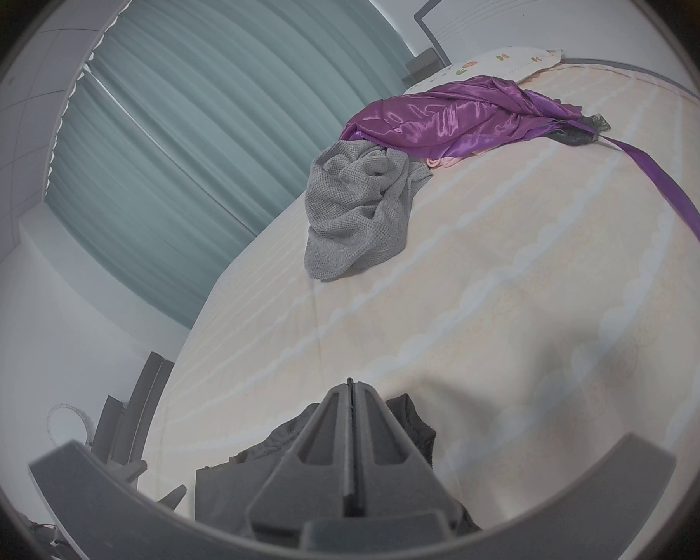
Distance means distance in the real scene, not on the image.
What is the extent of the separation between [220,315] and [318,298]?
0.518 meters

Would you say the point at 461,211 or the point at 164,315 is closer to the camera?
the point at 461,211

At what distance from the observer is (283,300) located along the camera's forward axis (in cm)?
32.5

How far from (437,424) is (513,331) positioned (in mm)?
71

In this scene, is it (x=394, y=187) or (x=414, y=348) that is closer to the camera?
(x=414, y=348)

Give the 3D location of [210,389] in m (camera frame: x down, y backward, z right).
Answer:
(0.212, -0.310, -0.272)

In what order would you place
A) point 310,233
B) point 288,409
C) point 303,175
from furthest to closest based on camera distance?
point 303,175 → point 310,233 → point 288,409

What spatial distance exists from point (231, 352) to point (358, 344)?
0.307 metres

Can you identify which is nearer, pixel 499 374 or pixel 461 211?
pixel 499 374

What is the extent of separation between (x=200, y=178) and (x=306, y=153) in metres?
0.796

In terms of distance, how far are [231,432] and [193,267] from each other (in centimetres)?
194.1

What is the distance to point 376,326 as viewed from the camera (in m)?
0.171

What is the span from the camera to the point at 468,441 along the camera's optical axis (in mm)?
79

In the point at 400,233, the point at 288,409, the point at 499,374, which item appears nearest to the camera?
the point at 499,374

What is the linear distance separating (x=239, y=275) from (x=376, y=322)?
2.550ft

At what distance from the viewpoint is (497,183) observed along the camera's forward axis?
178mm

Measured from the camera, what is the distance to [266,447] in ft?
0.452

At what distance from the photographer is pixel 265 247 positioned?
758mm

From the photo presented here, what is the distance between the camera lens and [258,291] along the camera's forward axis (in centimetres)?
45.1

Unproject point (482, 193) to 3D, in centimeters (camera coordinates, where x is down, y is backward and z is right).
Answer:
(-9.4, -18.4, 14.3)

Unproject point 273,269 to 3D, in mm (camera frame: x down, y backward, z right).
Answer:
(-27, -485, -193)

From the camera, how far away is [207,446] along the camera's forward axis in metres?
0.205

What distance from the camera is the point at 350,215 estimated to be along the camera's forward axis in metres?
0.205
